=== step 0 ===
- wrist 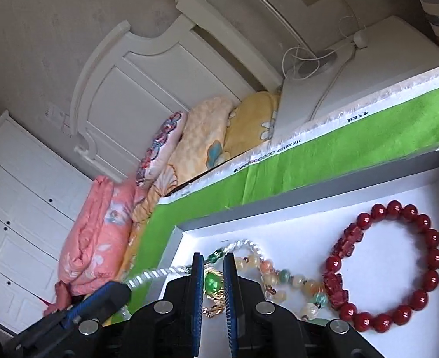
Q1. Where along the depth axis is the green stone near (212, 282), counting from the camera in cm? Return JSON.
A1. {"result_cm": 20.6}

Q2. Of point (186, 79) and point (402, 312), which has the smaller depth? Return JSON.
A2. {"result": "point (402, 312)"}

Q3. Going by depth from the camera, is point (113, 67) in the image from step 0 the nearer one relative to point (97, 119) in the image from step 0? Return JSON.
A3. {"result": true}

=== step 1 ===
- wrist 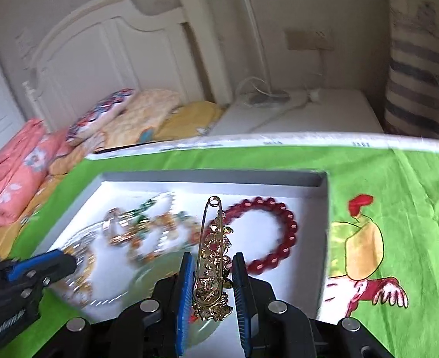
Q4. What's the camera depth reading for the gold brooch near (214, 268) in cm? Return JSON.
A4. {"result_cm": 11.4}

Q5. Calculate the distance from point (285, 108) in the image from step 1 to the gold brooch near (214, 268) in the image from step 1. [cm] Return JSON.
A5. {"result_cm": 72.2}

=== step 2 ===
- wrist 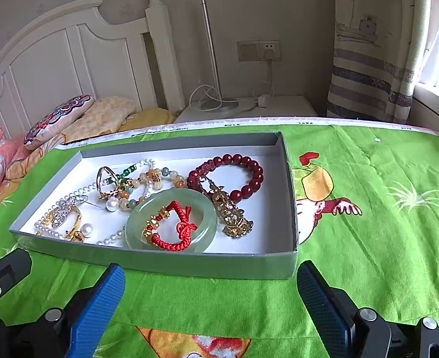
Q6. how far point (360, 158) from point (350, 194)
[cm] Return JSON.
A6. {"result_cm": 8.2}

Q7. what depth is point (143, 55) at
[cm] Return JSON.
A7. {"result_cm": 91.1}

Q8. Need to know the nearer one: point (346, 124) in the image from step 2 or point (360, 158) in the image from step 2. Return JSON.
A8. {"result": "point (360, 158) in the image from step 2"}

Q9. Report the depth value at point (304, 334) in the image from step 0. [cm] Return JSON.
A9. {"result_cm": 6.4}

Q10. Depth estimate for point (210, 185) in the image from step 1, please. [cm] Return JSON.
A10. {"result_cm": 25.1}

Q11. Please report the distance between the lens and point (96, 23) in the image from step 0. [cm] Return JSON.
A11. {"result_cm": 84.6}

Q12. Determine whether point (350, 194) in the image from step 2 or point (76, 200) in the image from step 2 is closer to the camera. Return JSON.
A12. {"result": "point (350, 194) in the image from step 2"}

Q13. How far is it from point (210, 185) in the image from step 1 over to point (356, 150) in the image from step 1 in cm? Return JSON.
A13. {"result_cm": 18.1}

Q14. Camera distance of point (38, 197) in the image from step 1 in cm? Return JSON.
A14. {"result_cm": 82.6}

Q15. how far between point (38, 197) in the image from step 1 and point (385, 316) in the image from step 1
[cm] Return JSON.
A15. {"result_cm": 114.9}

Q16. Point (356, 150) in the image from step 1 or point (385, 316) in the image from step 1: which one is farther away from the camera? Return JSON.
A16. {"result": "point (356, 150) in the image from step 1"}

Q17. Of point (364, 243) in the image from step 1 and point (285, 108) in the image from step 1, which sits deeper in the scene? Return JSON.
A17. {"result": "point (285, 108) in the image from step 1"}

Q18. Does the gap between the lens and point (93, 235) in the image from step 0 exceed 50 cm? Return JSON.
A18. {"result": true}

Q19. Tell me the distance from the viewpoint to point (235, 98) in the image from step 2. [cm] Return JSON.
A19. {"result_cm": 99.6}

